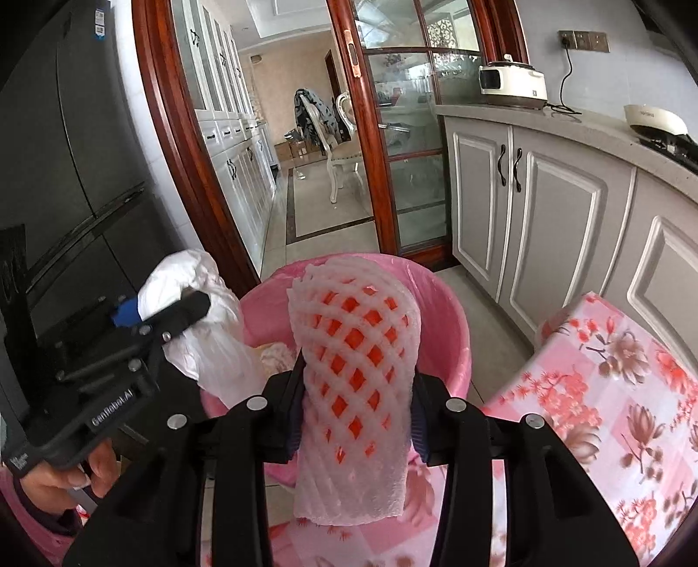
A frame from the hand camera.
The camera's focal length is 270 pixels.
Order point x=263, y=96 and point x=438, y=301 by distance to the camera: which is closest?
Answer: point x=438, y=301
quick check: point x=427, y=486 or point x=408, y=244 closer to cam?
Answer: point x=427, y=486
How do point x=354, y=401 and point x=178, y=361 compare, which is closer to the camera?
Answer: point x=354, y=401
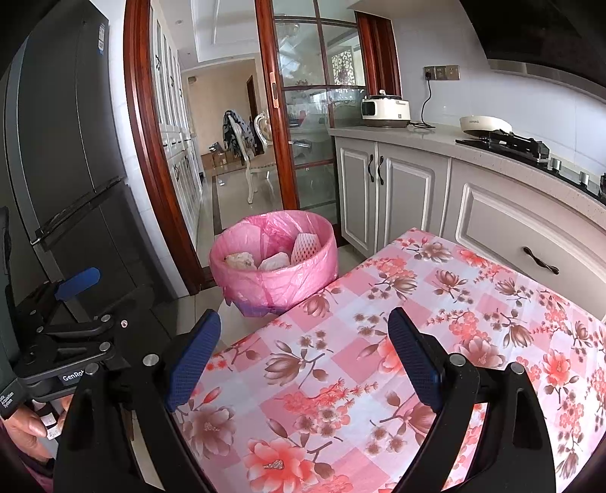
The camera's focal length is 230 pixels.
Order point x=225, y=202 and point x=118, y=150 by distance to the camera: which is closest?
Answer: point x=118, y=150
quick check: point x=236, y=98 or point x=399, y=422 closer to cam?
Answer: point x=399, y=422
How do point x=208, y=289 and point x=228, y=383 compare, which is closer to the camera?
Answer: point x=228, y=383
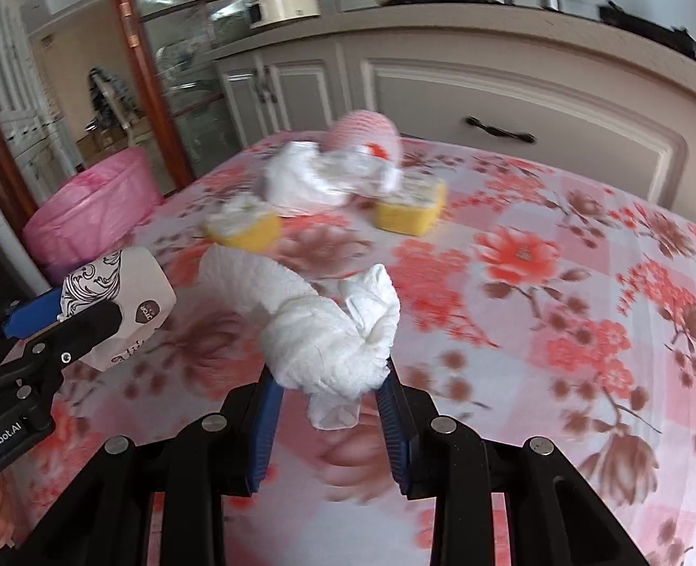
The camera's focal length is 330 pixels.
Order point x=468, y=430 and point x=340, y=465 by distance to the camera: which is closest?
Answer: point x=468, y=430
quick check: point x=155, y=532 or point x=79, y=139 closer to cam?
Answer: point x=155, y=532
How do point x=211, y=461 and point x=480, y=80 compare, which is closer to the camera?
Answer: point x=211, y=461
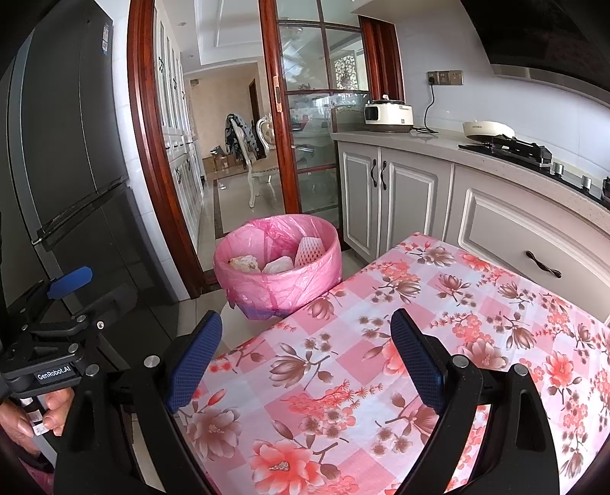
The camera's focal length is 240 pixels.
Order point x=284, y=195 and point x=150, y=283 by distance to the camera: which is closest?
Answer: point x=150, y=283
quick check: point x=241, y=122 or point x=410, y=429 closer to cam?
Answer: point x=410, y=429
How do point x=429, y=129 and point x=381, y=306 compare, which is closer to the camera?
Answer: point x=381, y=306
